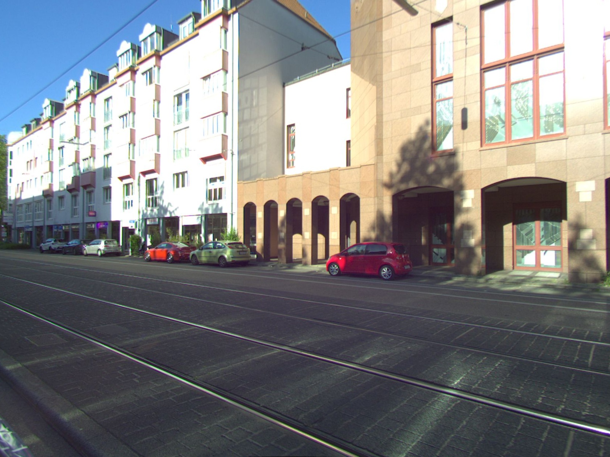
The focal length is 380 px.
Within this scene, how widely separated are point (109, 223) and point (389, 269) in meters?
30.7

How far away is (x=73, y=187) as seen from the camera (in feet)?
136

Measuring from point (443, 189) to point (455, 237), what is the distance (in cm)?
415

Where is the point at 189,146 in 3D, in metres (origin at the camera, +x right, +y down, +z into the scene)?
(-8.39, -5.82, 27.30)

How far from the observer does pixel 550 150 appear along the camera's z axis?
1350cm

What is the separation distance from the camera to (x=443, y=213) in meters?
19.1

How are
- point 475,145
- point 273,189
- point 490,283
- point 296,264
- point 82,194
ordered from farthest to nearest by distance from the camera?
point 82,194
point 273,189
point 296,264
point 475,145
point 490,283

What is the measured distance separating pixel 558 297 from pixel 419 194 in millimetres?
10596

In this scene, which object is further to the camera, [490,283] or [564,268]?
[564,268]

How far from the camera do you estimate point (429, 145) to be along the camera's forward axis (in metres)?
16.1

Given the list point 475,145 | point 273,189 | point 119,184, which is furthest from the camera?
point 119,184

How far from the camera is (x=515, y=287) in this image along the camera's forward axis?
39.1 feet

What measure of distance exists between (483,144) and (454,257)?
5940 mm

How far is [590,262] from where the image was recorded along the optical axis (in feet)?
41.9

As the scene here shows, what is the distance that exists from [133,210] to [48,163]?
21712mm

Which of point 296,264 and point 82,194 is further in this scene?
point 82,194

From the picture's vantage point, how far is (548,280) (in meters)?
13.0

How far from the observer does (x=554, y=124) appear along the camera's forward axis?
13.7 meters

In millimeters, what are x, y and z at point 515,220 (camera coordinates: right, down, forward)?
(9250, -330, 17105)

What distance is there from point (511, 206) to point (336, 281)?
31.7ft

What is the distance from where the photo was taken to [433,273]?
50.7 ft

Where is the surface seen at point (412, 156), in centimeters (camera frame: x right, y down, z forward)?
(462, -303, 1662)
